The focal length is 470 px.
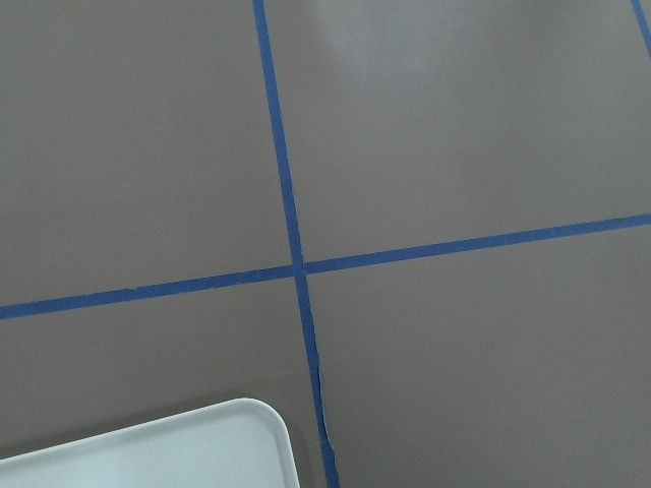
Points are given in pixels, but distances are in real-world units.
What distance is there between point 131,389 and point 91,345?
4.7 centimetres

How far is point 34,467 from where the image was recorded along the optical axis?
340 mm

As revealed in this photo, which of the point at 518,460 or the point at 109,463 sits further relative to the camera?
the point at 518,460

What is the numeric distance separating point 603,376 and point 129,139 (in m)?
0.453

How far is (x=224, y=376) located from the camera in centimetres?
36.9

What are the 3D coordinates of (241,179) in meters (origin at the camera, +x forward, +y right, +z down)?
(0.405, -0.072, -0.058)

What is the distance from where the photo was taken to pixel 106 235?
38.2cm

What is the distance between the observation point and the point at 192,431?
1.169ft

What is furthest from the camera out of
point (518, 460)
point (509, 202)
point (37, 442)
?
point (509, 202)

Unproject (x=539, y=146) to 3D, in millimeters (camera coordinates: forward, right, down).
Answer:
(445, 201, -94)

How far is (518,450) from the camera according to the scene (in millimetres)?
383

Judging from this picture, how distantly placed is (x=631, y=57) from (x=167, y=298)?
50.7cm

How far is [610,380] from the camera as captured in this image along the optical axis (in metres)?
0.405

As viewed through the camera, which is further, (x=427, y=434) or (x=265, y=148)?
(x=265, y=148)

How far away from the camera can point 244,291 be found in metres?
0.385

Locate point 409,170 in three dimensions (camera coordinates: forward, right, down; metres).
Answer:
(0.425, 0.075, -0.069)

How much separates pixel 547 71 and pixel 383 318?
11.65 inches

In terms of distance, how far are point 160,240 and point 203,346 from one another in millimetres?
93

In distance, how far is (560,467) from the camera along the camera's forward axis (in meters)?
0.385

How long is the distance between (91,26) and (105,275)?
0.225m

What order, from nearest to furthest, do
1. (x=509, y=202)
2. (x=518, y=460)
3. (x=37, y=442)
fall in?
(x=37, y=442) < (x=518, y=460) < (x=509, y=202)

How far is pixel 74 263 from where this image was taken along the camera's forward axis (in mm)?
375
